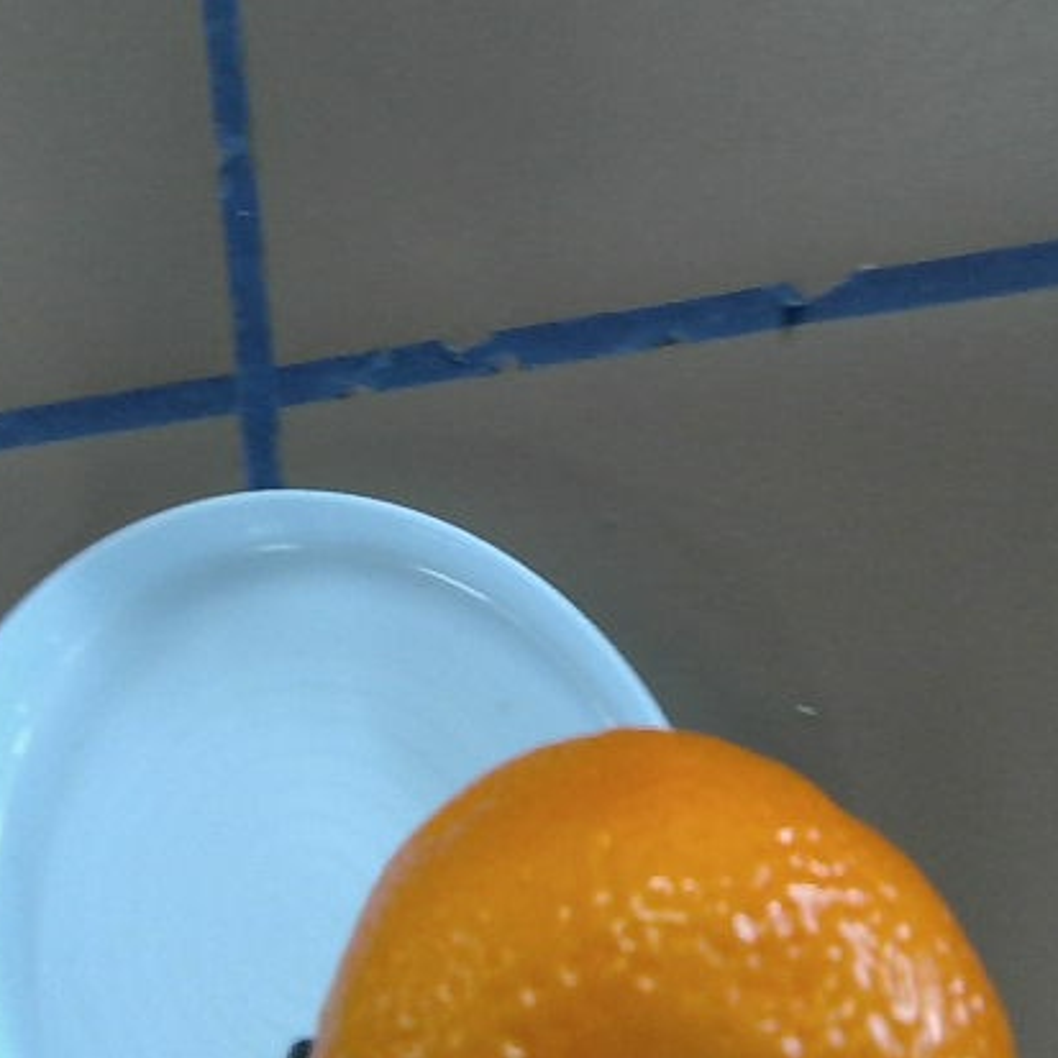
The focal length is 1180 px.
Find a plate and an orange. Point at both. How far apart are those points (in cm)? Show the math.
Plate: at (206, 780), depth ≈ 27.2 cm
Orange: at (667, 905), depth ≈ 10.0 cm
Gap in the image plane ≈ 9.5 cm
Depth gap = 27.2 − 10.0 = 17.2 cm
Distance = √(gap in the image plane² + depth gap²) = √(9.5² + 17.2²) = 19.6 cm
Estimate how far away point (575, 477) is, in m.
0.265
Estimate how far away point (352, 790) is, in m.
0.263
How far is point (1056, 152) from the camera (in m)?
0.251
